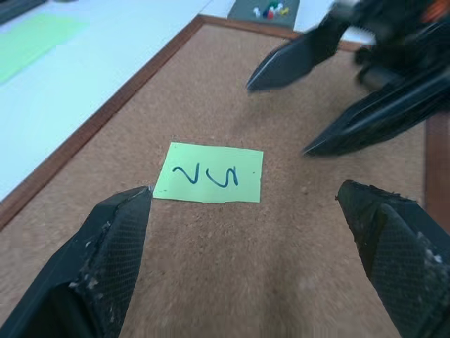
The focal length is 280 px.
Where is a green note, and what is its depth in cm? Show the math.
Pixel: (205, 174)
Edges: (161, 170), (260, 178)
Span in the image = sqrt((260 - 161)^2 + (178 - 170)^2) = 99 px
Actual span ≈ 7.5 cm
Depth = focal length * actual span / span in the image = 280 * 7.5 / 99 = 21.2 cm
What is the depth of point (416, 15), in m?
0.137
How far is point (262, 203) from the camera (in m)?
0.193
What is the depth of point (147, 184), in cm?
20.4
